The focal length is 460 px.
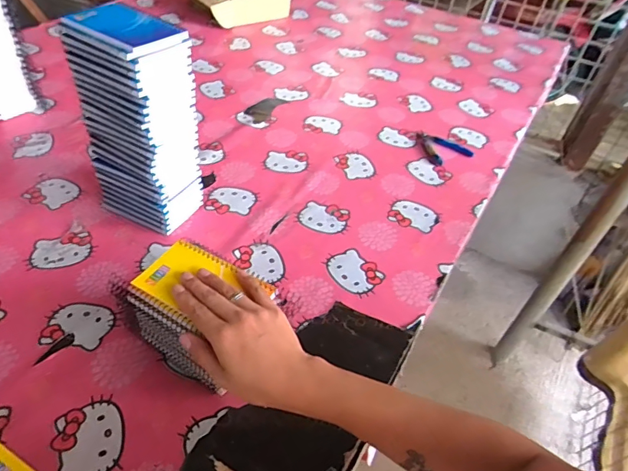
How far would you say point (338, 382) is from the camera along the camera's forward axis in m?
0.418

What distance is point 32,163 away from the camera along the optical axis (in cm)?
80.2

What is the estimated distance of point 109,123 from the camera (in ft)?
2.014

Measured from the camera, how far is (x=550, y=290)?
161.2 centimetres

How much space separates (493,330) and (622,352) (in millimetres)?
462

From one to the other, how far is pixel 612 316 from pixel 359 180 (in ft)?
5.417

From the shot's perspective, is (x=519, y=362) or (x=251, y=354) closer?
(x=251, y=354)

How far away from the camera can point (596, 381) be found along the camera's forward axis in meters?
1.618

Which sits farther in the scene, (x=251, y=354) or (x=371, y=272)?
(x=371, y=272)

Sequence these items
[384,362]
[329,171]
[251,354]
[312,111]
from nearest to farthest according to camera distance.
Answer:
[251,354] < [384,362] < [329,171] < [312,111]

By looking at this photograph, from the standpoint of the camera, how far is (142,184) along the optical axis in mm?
656

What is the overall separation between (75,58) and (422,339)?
1414mm

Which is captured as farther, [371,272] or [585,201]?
[585,201]

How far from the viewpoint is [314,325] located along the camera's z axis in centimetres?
61.1

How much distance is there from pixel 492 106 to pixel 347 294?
29.34 inches

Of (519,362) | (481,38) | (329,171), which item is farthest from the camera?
(519,362)

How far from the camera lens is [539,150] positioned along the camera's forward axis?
1.885m

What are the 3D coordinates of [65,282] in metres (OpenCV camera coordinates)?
(-0.345, 0.065, 0.610)

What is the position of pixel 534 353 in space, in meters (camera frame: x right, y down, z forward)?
(0.843, 0.458, 1.799)

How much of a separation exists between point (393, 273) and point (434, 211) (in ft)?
0.597

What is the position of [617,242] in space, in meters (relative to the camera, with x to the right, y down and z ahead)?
(1.222, 0.033, 1.952)

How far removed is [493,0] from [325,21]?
642 mm

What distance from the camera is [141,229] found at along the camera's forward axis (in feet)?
2.299
